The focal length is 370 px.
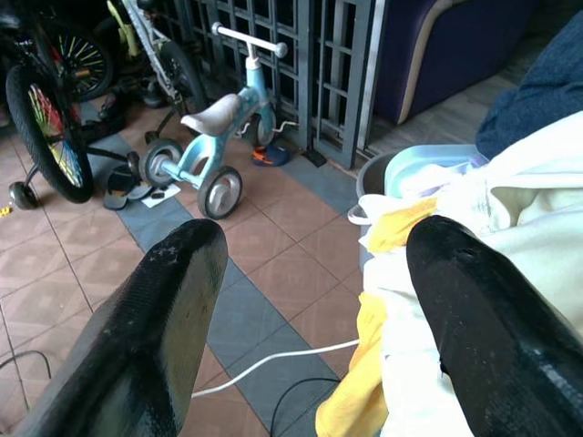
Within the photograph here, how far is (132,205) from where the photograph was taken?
1241 mm

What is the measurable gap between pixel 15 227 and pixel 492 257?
1.446m

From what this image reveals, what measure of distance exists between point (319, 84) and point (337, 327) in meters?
0.788

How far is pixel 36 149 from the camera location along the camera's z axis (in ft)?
3.247

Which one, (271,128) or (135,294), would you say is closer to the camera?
(135,294)

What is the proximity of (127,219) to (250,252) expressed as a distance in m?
0.431

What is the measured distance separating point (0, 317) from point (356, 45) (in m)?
1.213

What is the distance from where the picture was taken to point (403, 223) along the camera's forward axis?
1.057ft

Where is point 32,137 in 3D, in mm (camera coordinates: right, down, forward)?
(-699, -214, 983)

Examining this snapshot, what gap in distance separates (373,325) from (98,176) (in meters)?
1.332

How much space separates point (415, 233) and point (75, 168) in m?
1.362

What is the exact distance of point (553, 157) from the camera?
0.197m

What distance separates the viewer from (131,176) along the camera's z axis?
1297 mm

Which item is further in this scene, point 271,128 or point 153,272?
point 271,128

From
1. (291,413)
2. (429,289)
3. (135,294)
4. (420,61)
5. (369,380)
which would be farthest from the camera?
(420,61)

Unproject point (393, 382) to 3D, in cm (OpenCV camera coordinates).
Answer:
(5.3, 8.9, 19.8)

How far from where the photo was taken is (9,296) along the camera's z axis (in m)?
1.009

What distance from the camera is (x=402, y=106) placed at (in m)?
1.427

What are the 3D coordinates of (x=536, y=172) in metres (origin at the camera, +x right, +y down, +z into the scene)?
(0.125, -0.023, 0.191)

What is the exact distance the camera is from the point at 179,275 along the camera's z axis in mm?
70

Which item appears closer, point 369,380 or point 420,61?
point 369,380

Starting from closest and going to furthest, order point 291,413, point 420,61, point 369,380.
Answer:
1. point 369,380
2. point 291,413
3. point 420,61

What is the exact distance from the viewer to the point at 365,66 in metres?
1.089
